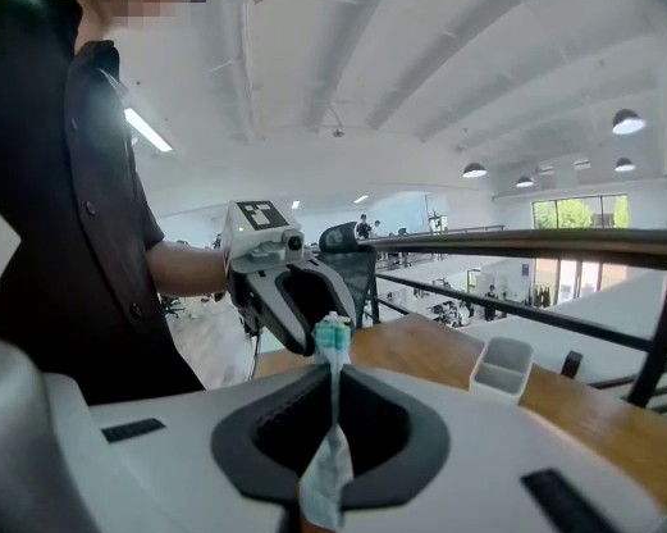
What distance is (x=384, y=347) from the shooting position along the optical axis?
1.716 ft

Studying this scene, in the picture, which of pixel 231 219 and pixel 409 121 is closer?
pixel 231 219

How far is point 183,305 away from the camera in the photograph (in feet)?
11.52

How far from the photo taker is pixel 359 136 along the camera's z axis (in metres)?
4.16

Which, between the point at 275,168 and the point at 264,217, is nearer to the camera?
the point at 264,217

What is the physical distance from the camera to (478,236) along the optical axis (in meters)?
0.53

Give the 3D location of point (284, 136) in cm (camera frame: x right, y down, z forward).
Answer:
(-109.4, -292.2, 377.9)

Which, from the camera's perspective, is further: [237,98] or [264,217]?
[237,98]

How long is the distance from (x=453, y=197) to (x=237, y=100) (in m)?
6.04

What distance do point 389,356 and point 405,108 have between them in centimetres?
480.1

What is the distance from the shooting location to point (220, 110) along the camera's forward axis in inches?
98.38

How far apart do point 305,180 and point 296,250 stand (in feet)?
14.91

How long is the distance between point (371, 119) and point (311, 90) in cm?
179.4

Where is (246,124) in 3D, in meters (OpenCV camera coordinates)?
(-1.623, -2.637, 2.931)

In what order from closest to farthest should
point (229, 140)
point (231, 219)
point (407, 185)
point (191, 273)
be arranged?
point (231, 219) → point (191, 273) → point (229, 140) → point (407, 185)

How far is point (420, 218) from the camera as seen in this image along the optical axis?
5.57 m

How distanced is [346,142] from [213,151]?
3.07m

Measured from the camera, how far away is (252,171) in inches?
152.27

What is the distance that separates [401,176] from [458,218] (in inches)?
96.36

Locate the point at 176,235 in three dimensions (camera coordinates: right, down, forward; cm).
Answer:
(-384.3, -76.6, 390.4)

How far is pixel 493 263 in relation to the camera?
5799 millimetres

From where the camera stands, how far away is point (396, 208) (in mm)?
5649

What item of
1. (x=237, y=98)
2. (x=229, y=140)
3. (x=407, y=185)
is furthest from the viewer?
(x=407, y=185)
